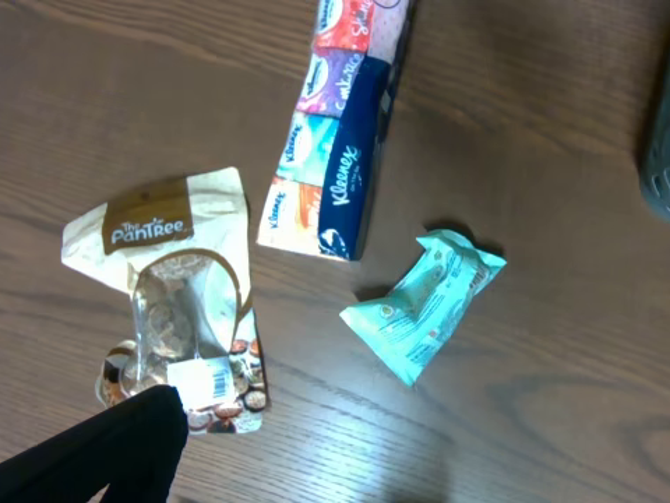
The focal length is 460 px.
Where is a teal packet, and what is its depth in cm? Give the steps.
Pixel: (405, 322)
Endpoints: (374, 352), (464, 237)
Span in the image = √((464 − 374)² + (352 − 237)²) = 146 px
True span ≈ 11.6 cm
Depth = focal length × true span / span in the image = 460 × 11.6 / 146 = 36.5 cm
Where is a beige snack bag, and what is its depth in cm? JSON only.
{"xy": [158, 243], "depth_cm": 36.0}
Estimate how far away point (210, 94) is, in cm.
41.0
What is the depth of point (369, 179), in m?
0.362
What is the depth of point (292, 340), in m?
0.394
